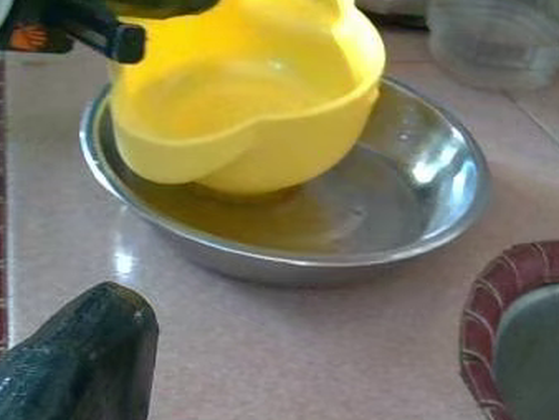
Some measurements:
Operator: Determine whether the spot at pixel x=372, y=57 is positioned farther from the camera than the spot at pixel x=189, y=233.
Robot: Yes
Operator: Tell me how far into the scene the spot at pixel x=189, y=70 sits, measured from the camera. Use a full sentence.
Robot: The depth of the spot at pixel x=189, y=70 is 30.3 cm.
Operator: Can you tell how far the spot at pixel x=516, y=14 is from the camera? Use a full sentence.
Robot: The camera is separated from the spot at pixel x=516, y=14 by 39.6 cm.
